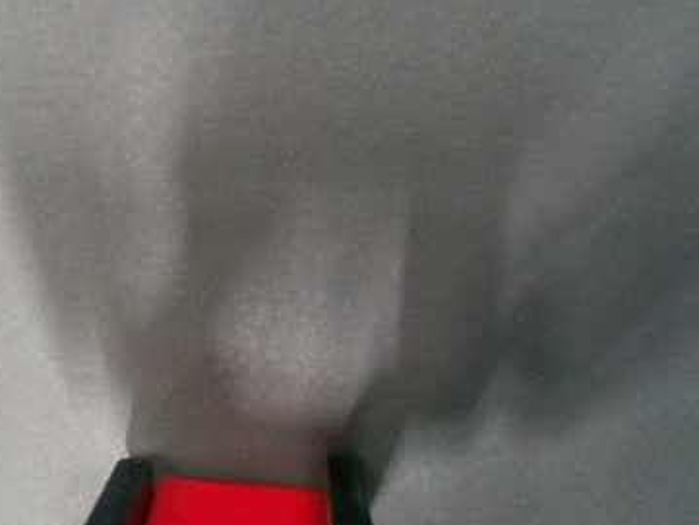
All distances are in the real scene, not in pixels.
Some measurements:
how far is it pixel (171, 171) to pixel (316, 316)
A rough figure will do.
Around 0.04 meters
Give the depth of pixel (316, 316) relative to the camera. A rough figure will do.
Around 0.14 meters
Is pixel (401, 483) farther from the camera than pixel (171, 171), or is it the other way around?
Pixel (401, 483)
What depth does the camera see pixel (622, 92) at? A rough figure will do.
Around 0.13 meters
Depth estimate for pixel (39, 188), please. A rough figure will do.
Around 0.13 meters
